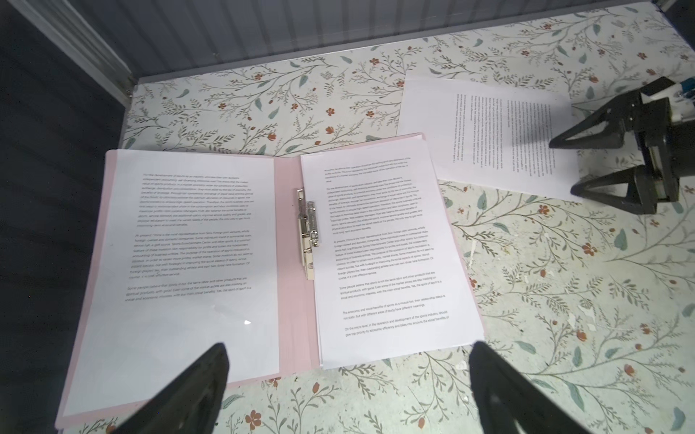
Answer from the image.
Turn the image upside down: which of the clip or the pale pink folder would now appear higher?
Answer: the pale pink folder
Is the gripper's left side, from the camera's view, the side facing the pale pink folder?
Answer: yes
